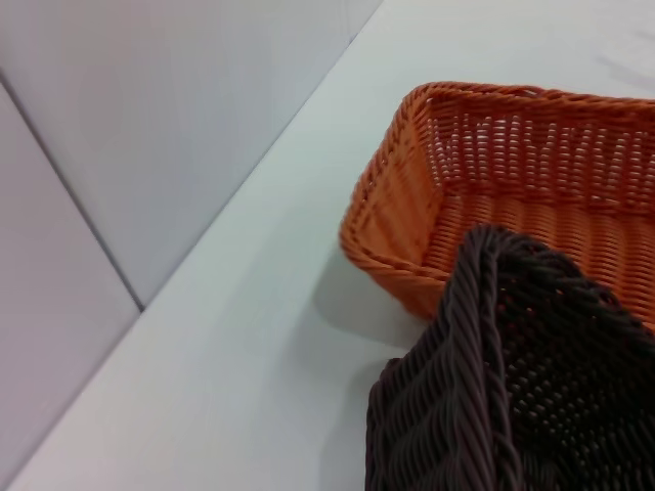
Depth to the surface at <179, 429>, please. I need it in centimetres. about 45.2 cm
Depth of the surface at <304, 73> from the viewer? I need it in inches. about 27.3 in
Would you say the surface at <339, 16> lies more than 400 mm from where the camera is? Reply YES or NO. YES
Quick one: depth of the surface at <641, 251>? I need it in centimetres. about 49.0 cm
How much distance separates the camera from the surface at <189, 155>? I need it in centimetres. about 54.4 cm
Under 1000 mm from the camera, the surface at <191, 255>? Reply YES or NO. YES
